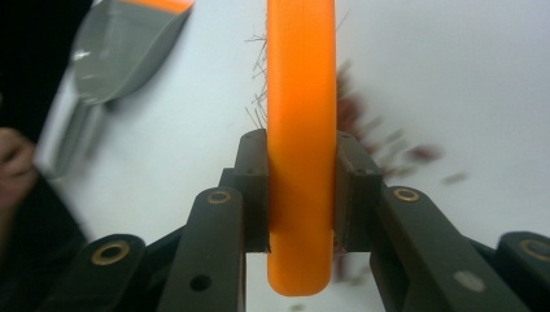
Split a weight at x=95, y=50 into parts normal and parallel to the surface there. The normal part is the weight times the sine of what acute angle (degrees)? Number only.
45

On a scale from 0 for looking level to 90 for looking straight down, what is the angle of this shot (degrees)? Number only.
56

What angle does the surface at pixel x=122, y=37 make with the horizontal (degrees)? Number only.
2

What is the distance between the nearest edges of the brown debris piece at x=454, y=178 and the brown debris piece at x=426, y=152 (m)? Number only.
0.011

